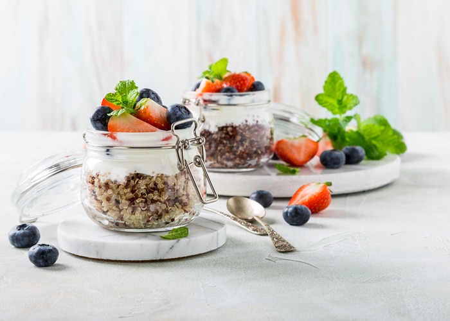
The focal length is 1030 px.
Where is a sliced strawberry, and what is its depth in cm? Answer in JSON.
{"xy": [128, 124], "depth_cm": 72.9}
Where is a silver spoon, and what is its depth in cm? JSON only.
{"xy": [256, 214], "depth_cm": 82.8}
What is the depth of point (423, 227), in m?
0.80
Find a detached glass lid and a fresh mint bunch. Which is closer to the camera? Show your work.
Detached glass lid: pixel (49, 185), depth ~ 79.3 cm
Fresh mint bunch: pixel (363, 130), depth ~ 106.2 cm
Compare the depths: 79.3 < 106.2
Closer: detached glass lid
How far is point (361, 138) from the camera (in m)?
1.04
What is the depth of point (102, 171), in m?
0.73
